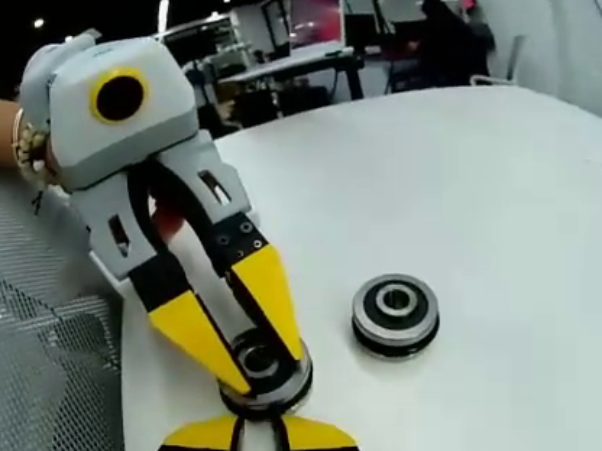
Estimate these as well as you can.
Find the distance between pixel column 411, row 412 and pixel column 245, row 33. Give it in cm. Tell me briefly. Between pixel column 411, row 412 and pixel column 245, row 33, the distance is 494.2 cm.
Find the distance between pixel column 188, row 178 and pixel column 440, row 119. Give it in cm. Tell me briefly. Between pixel column 188, row 178 and pixel column 440, row 119, the distance is 45.7 cm.
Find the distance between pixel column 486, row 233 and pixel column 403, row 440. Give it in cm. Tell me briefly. Between pixel column 486, row 233 and pixel column 403, row 440, the distance is 15.9 cm.
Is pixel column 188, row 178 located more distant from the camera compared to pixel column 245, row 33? No
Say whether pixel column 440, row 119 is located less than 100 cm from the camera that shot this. Yes
